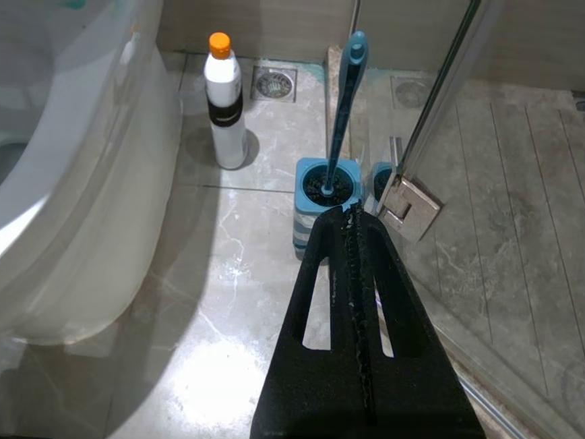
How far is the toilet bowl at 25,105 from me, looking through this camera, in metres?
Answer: 0.547 metres.
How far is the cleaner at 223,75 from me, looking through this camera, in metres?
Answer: 0.654 metres.
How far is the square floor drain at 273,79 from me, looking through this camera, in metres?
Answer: 0.949 metres.
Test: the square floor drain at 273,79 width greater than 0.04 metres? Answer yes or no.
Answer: Yes.
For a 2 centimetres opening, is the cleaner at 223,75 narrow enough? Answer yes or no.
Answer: No.
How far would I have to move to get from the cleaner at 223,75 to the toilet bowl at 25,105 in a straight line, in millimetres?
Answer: 270 millimetres.
